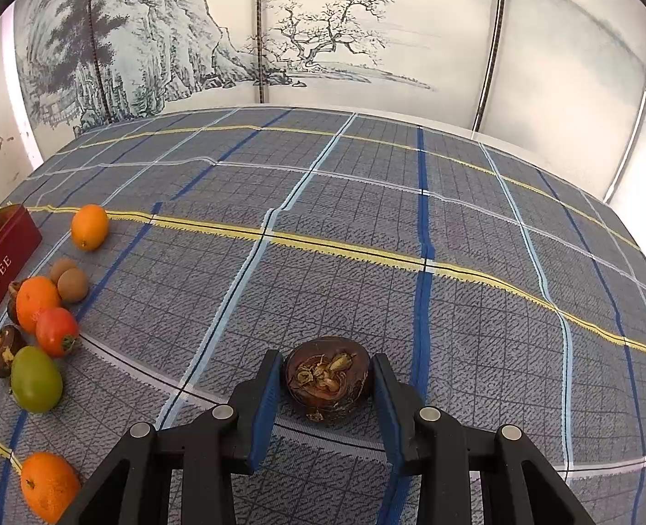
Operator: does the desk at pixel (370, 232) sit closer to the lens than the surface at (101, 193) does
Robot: Yes.
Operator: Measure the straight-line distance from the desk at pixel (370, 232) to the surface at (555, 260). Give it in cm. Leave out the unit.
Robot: 17.5
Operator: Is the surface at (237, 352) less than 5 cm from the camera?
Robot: No.
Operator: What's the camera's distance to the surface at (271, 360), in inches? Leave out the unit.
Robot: 4.1
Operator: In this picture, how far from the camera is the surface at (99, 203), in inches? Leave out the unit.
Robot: 9.1
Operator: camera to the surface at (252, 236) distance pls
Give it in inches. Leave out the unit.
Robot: 7.4
